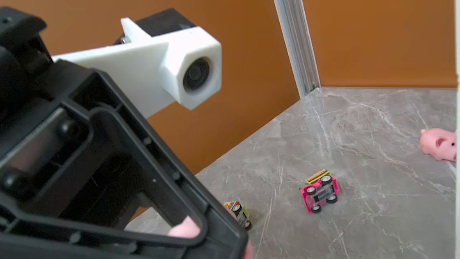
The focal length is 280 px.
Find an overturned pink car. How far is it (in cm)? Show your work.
Pixel: (319, 193)
Edge pixels: (303, 200), (337, 182)
Apparent size = √((337 - 303)² + (200 - 182)²) = 38 px
Actual size ≈ 4.6 cm
Depth = focal length · actual size / apparent size = 280 · 4.6 / 38 = 33.9 cm
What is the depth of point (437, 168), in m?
0.312
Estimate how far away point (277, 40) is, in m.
0.644
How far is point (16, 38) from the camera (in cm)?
9.0
